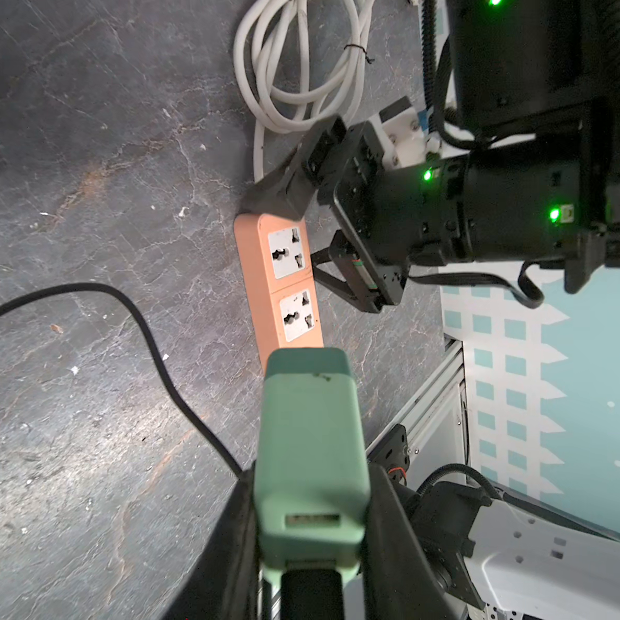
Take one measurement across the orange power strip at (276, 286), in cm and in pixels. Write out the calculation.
Physical size ≈ 5.5 cm
Opposite edges: (246, 292), (313, 280)
Size in pixels = sqrt((313 - 246)^2 + (292 - 280)^2) = 68 px
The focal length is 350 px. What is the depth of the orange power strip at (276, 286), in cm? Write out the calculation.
Distance from the camera = focal length * physical size / size in pixels = 350 * 5.5 / 68 = 28.3 cm
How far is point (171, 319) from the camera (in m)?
0.244
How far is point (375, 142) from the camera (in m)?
0.222
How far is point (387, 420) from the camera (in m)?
0.458
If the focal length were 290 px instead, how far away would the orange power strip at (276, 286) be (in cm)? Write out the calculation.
Distance from the camera = focal length * physical size / size in pixels = 290 * 5.5 / 68 = 23.5 cm
